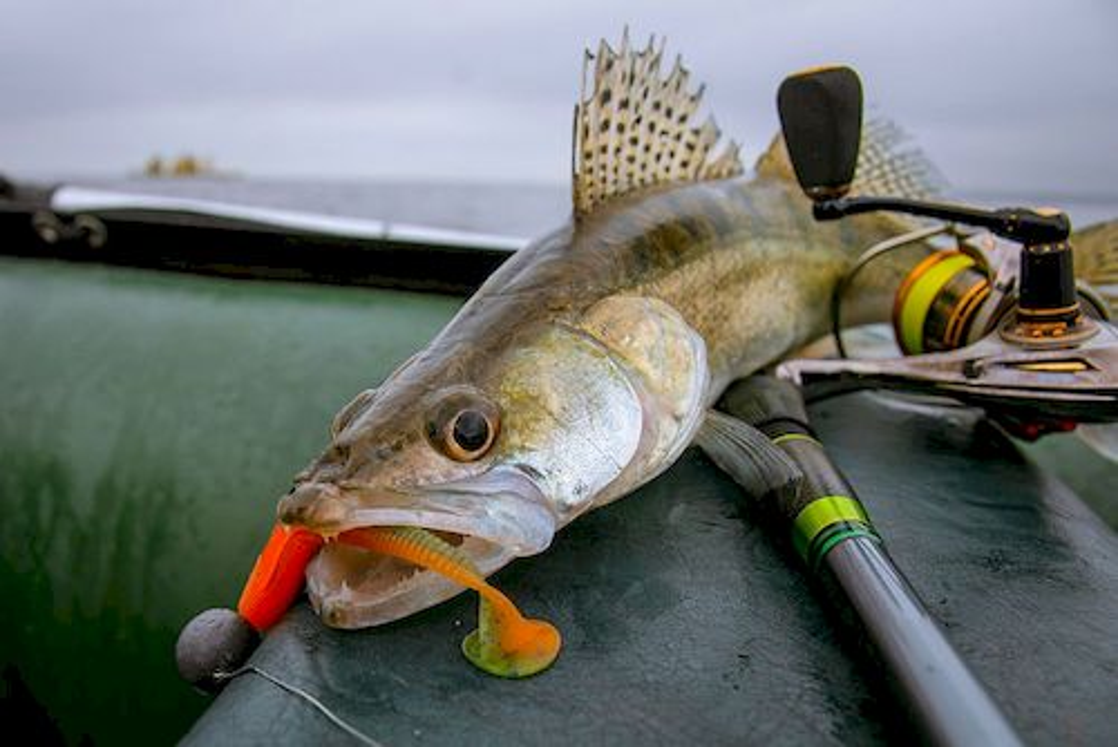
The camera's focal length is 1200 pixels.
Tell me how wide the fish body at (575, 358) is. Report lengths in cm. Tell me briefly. roughly 7.5 cm
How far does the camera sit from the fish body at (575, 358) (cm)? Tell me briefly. Approximately 33.9 cm.
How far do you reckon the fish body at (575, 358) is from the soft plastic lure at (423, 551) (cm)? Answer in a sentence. I'd say 8.5 cm.
